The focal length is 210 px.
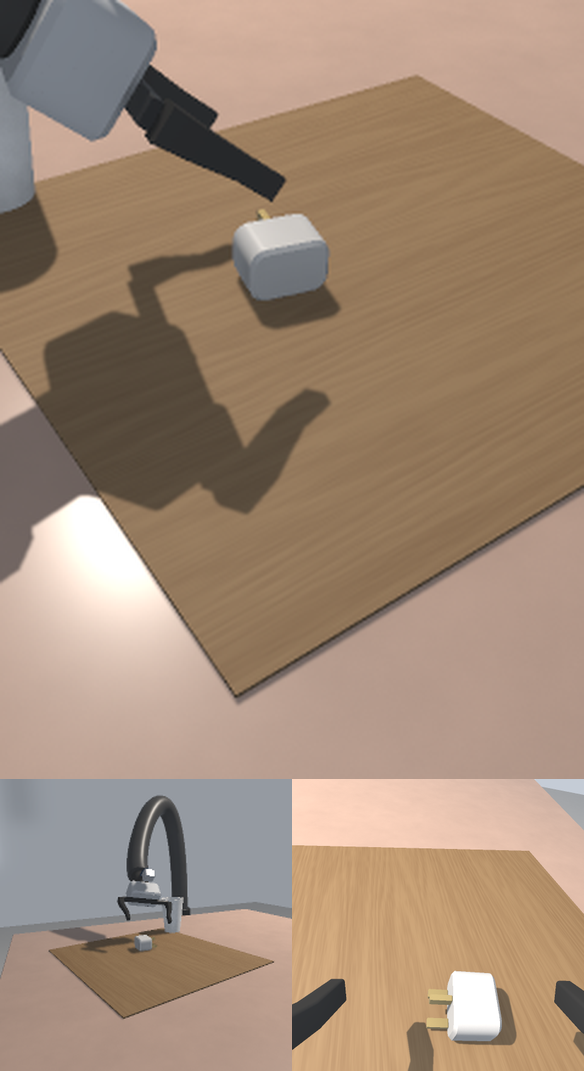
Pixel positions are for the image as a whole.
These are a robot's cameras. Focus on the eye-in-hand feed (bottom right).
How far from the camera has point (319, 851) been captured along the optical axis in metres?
0.284

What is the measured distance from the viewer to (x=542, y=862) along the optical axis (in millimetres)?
352

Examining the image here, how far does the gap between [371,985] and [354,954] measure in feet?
0.115

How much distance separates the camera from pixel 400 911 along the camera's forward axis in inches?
9.09

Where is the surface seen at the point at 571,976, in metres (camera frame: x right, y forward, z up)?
(0.134, 0.203, -0.051)

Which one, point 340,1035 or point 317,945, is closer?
point 340,1035

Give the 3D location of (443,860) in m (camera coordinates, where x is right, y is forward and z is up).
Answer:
(0.009, 0.309, 0.096)

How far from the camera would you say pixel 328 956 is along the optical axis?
18.6 centimetres

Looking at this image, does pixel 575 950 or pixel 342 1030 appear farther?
pixel 575 950

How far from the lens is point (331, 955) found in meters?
0.187

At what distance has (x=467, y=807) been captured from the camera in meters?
0.468

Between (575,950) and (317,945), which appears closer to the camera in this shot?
(317,945)

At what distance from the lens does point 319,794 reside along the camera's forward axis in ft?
1.322

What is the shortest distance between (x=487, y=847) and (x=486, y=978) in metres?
0.274

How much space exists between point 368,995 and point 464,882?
7.23 inches

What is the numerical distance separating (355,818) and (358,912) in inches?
8.85

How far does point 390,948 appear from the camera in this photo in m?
0.199
